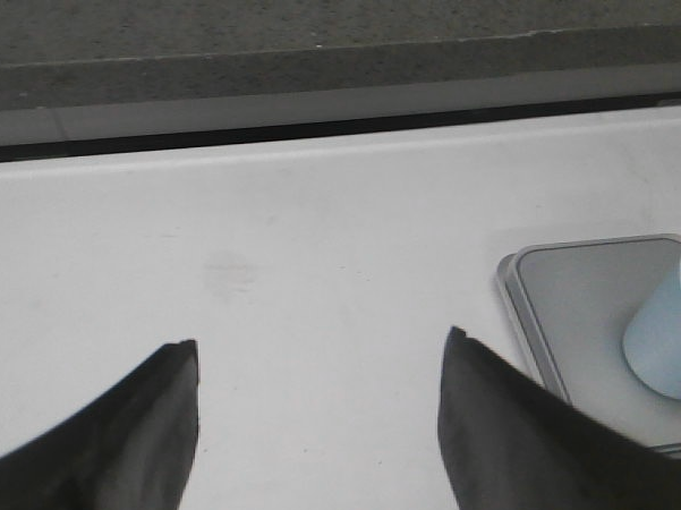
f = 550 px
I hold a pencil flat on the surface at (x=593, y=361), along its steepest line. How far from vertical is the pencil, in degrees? about 89 degrees
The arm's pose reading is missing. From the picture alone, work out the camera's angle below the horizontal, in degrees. about 57 degrees
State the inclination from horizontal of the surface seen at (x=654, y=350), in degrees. about 84 degrees
